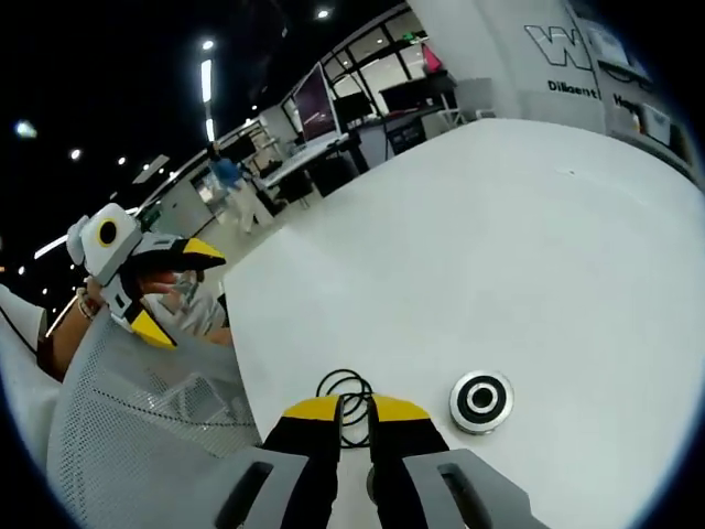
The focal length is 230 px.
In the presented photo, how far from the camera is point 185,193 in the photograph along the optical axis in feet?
12.573

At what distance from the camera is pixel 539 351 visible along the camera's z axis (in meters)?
0.128

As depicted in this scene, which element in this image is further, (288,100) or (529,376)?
(288,100)

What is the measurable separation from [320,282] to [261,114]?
5.570 metres

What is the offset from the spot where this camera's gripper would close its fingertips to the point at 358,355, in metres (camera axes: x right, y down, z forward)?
(-0.001, 0.005, 0.072)

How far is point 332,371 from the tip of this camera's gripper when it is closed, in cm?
7.4

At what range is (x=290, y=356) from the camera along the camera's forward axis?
0.227 meters

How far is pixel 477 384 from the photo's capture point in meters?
0.121

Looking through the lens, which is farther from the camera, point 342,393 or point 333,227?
point 333,227

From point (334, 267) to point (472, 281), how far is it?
0.178 m

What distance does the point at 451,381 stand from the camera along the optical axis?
0.147m

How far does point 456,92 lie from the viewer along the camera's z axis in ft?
5.102

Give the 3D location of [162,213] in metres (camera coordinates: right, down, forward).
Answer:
(-4.222, -1.462, 3.647)

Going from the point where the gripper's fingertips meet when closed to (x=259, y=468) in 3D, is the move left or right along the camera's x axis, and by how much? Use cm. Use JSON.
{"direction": "left", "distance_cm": 3.2}

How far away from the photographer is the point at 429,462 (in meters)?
0.051

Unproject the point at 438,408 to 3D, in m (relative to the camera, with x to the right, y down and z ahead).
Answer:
(0.058, 0.089, 0.137)

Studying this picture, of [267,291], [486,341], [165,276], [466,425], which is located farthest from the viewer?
[267,291]

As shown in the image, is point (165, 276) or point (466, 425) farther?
point (165, 276)

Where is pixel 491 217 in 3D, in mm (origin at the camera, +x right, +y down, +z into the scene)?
(176, -80, 256)

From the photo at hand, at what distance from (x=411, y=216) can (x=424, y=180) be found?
14.2 cm

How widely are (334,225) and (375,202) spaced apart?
0.088 metres

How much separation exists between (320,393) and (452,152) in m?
0.588

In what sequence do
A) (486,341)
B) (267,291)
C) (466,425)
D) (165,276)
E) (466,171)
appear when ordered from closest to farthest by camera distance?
(466,425) → (486,341) → (165,276) → (267,291) → (466,171)

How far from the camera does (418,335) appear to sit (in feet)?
0.619

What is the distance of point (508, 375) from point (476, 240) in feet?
0.526

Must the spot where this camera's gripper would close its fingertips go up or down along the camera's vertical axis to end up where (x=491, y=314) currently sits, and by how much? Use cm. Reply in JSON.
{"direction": "up", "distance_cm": 3.3}

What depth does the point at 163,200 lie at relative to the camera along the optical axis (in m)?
3.589
